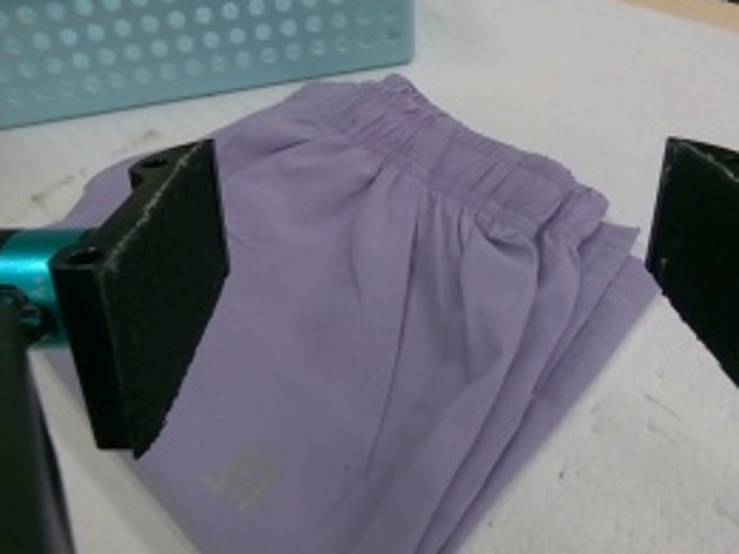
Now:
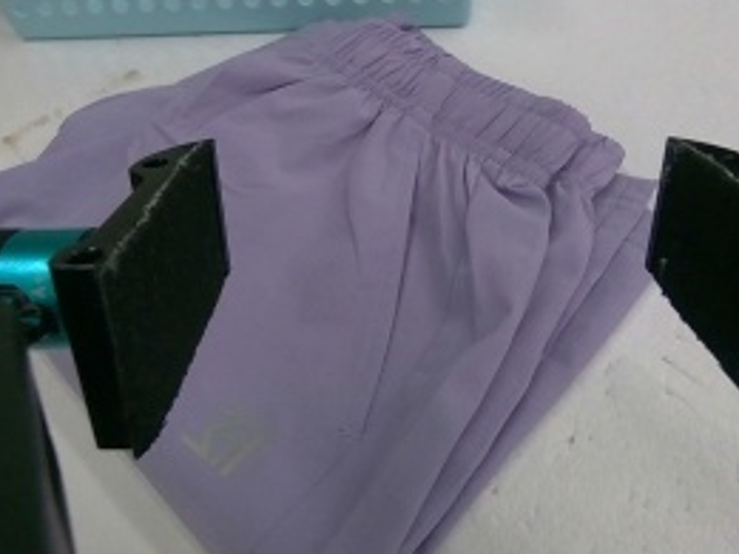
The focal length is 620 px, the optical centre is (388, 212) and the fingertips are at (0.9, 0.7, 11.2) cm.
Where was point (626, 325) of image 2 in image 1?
[611, 365]
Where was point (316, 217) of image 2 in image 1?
[322, 268]
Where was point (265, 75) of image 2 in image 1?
[275, 136]
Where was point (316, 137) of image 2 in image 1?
[322, 194]
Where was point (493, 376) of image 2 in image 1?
[486, 415]
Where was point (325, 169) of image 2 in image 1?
[330, 223]
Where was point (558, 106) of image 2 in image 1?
[544, 161]
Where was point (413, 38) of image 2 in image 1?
[410, 99]
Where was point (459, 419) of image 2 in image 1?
[455, 455]
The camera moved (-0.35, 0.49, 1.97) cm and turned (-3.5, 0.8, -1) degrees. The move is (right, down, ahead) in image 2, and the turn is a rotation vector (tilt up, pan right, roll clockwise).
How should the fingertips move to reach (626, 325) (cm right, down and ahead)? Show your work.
Same point in image 1: (611, 365)
Lens distortion: small
Without the rotation = (611, 365) rotated by (3.5, -0.8, 1) degrees = (596, 328)
Parallax in x = 596 - 626 = -30 px
Pixels from centre = 596 - 388 = 208 px
Depth = (focal length × move right - pixels from centre × move ahead) / parallax = (620 × (-0.35) - 208 × 1.97) / (-30) = (-217 - 409.76) / (-30) = -626.76 / (-30) = 20.9 cm
Right of the camera = (x - centre x) × depth / focal length = (626 - 388) × 20.9 / 620 = 8.0 cm
Down from the camera = (y - centre y) × depth / focal length = (325 - 212) × 20.9 / 620 = 3.8 cm
Offset = (right, down, depth) - fingertips = (8.0, 3.8, 20.9) - (0.9, 0.7, 11.2) = (7.1, 3.1, 9.7) cm
Would the fingertips close on that exact spot? no
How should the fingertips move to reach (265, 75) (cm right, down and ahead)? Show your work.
Same point in image 1: (275, 136)
Lens distortion: small
Without the rotation = (275, 136) rotated by (3.5, -0.8, 1) degrees = (267, 95)
Parallax in y = 95 - 75 = 20 px
Pixels from centre = 95 - 212 = -117 px
Depth = (focal length × move down - pixels from centre × move ahead) / parallax = (620 × 0.49 - (-117) × 1.97) / 20 = (303.8 - (-230.49)) / 20 = 534.29 / 20 = 26.7 cm
Right of the camera = (x - centre x) × depth / focal length = (265 - 388) × 26.7 / 620 = -5.3 cm
Down from the camera = (y - centre y) × depth / focal length = (75 - 212) × 26.7 / 620 = -5.9 cm
Offset = (right, down, depth) - fingertips = (-5.3, -5.9, 26.7) - (0.9, 0.7, 11.2) = (-6.2, -6.6, 15.5) cm
Would the fingertips close on that exact spot? no
